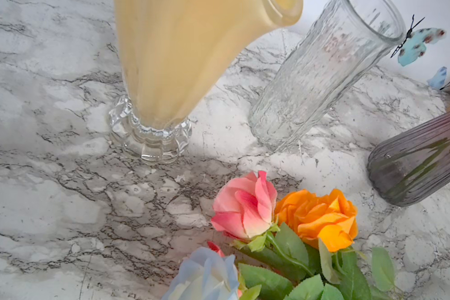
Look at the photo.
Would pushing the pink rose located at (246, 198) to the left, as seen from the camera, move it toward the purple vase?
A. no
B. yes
A.
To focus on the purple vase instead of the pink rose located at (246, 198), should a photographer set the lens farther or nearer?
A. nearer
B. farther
B.
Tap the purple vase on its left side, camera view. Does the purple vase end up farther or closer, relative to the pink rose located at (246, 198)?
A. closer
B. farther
B.
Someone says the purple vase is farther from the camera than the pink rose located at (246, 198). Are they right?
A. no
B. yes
B.
